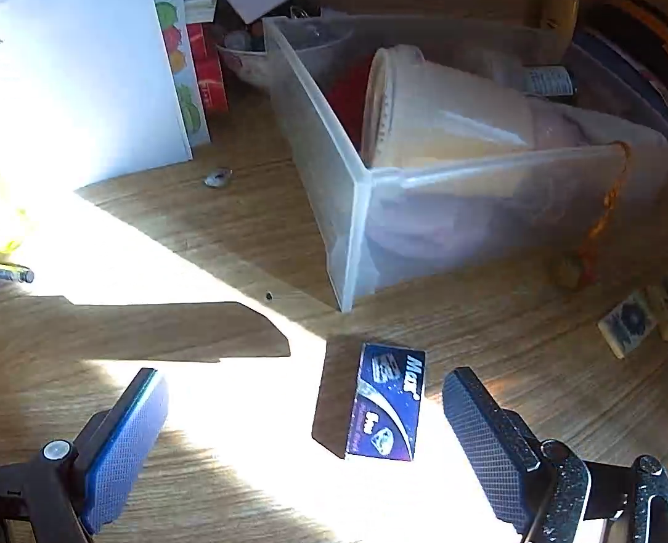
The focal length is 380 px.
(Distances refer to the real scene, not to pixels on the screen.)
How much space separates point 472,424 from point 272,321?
0.102 metres

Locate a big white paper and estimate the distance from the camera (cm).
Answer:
[58,55], 13.7 cm

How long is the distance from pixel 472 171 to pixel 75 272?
0.202 meters

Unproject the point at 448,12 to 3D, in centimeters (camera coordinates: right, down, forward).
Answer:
(12.0, -25.8, 30.3)

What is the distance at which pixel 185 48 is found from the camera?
0.184 metres

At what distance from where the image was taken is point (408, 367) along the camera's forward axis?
149mm

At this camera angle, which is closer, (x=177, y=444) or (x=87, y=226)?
(x=177, y=444)

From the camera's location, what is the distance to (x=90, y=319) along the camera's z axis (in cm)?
16.2

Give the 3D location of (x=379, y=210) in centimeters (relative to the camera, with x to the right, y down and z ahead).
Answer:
(1.4, -1.9, 11.7)

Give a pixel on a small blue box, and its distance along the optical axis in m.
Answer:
[385, 404], 0.141 m

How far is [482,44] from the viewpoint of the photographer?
23.1 centimetres

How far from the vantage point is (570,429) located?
0.448ft

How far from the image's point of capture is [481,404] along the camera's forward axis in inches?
3.42

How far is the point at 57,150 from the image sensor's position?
0.185 meters

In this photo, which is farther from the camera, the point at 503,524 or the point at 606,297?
the point at 606,297

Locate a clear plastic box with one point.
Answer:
(355, 216)

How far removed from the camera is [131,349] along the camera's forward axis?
0.507ft

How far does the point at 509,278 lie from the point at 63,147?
27.2 cm

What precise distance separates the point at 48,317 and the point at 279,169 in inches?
6.30

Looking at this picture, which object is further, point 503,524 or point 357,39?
point 357,39
